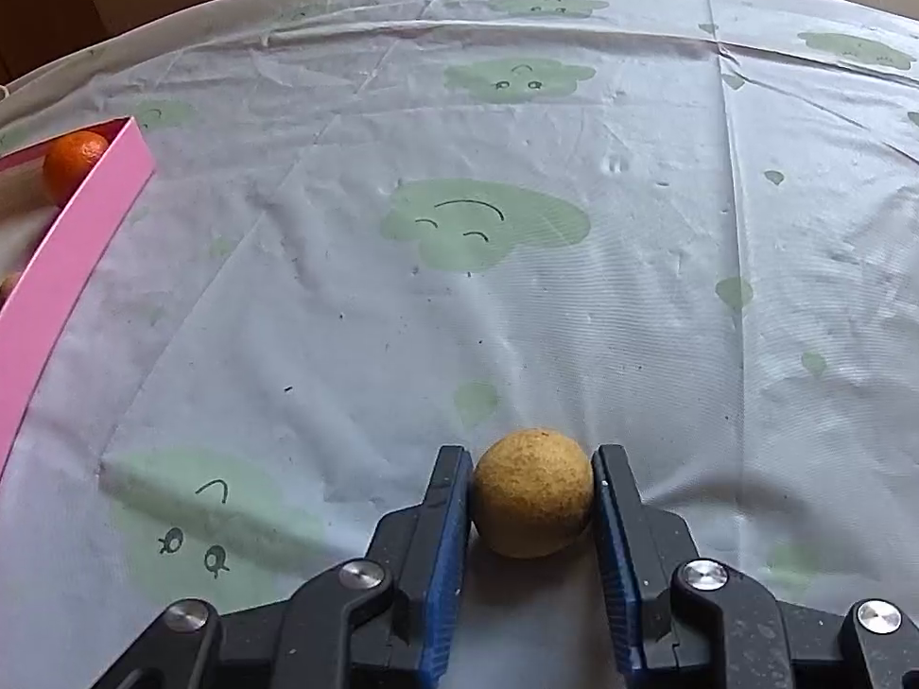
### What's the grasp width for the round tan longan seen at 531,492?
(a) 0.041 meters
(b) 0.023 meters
(b) 0.023 meters

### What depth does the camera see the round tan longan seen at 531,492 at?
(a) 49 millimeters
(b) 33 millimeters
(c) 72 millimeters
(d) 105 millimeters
(d) 105 millimeters

